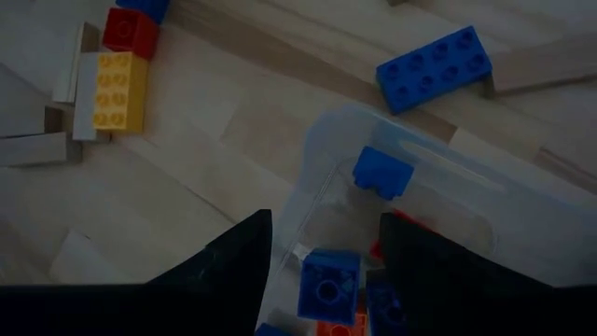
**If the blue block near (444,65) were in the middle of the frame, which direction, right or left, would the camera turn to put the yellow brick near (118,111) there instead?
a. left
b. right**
a

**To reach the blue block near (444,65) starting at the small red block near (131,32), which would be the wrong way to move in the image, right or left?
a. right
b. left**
b

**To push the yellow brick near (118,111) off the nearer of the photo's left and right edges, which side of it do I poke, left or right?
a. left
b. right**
b

